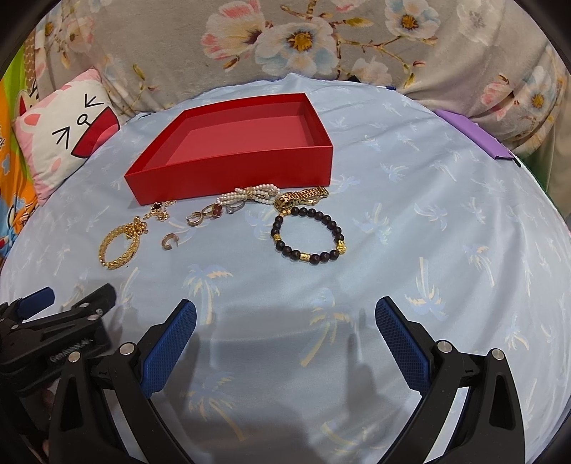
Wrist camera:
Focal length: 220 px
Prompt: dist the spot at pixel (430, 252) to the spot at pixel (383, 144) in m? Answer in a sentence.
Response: In the real scene, the spot at pixel (430, 252) and the spot at pixel (383, 144) are separated by 0.211 meters, point to point.

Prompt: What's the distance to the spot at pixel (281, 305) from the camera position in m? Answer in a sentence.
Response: The camera sees the spot at pixel (281, 305) at a depth of 0.154 meters.

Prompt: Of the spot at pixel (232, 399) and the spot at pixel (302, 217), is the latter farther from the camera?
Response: Yep.

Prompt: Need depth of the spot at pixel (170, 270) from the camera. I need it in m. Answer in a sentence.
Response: The spot at pixel (170, 270) appears at a camera distance of 0.177 meters.

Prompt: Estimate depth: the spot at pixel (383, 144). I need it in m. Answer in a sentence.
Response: The range from the camera to the spot at pixel (383, 144) is 0.305 meters.

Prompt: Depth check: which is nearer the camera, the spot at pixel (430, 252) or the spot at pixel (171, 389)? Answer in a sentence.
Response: Between the spot at pixel (430, 252) and the spot at pixel (171, 389), the lens is nearest to the spot at pixel (171, 389).

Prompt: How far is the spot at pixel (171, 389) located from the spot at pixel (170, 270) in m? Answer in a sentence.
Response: Measured point to point, the spot at pixel (171, 389) and the spot at pixel (170, 270) are 0.103 meters apart.

